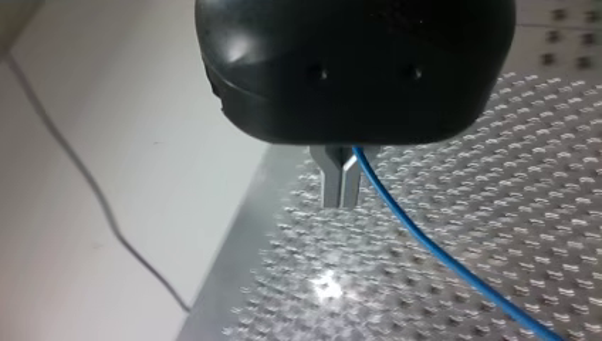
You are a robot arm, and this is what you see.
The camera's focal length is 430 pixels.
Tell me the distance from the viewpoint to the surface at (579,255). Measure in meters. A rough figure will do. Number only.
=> 0.34
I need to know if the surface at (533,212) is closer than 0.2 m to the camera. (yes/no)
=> no
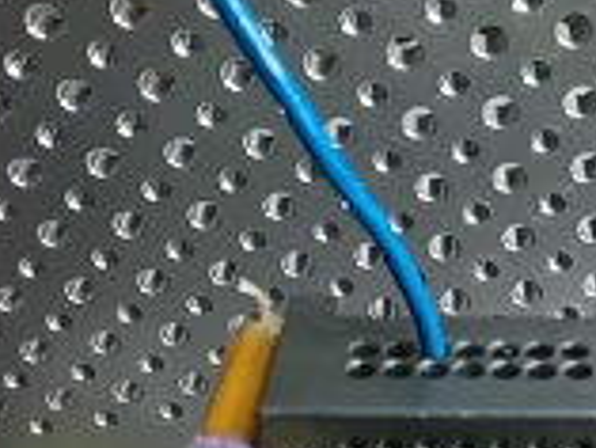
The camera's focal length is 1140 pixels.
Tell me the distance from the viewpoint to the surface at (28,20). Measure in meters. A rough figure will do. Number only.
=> 0.27
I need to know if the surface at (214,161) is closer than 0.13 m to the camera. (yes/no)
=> no
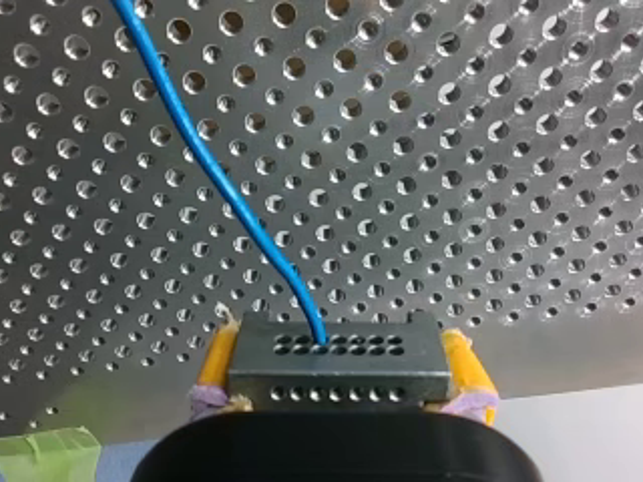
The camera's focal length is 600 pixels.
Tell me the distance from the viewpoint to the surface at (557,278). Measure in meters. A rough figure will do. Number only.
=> 0.30
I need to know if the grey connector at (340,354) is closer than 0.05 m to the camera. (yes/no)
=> no
